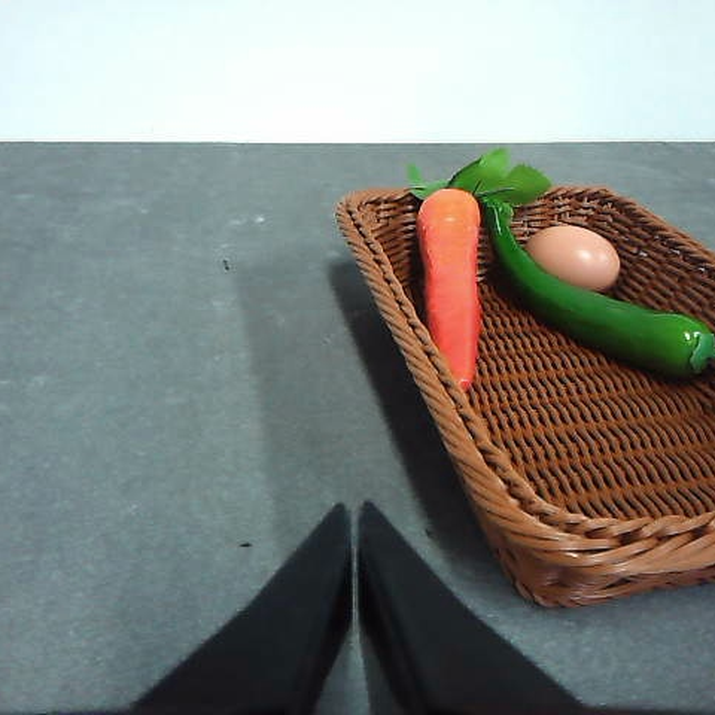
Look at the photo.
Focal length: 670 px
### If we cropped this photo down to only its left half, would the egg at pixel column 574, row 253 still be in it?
no

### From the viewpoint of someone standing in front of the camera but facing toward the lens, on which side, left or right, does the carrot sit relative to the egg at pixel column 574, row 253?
right

